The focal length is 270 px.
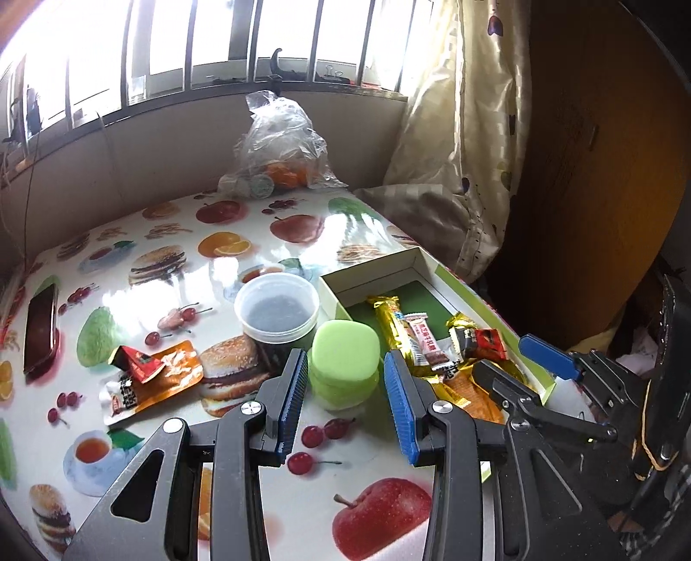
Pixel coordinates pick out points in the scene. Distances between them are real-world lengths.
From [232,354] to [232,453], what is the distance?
0.195 metres

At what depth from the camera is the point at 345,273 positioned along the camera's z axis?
11.33 inches

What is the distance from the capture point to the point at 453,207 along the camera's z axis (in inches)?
24.52

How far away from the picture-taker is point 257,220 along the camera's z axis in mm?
408

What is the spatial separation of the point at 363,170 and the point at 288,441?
743 millimetres

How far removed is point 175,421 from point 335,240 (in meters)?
0.345

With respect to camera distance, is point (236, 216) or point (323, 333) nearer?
point (323, 333)

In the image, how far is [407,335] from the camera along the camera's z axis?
223 mm

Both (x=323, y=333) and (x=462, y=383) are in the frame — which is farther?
(x=462, y=383)

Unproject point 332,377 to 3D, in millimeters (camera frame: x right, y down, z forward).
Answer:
(-8, 59, 171)

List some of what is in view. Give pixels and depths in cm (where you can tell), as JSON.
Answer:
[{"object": "green rounded container", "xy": [346, 363], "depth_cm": 17.7}, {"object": "small red packet", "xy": [138, 363], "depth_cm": 18.0}, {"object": "lidded round tub", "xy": [277, 309], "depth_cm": 20.6}, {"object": "knotted clear plastic bag", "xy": [281, 147]}, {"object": "orange sachet", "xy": [169, 376], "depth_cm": 19.8}]

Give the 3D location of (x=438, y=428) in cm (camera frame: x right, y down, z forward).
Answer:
(3.0, 4.4, 7.3)

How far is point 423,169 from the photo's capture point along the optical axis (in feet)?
2.257

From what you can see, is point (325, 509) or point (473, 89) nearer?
point (325, 509)

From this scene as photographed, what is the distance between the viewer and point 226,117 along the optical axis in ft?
1.413

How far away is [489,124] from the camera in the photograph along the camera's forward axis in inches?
19.40

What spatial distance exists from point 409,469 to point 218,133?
2.075ft

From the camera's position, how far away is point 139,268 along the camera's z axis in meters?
0.297
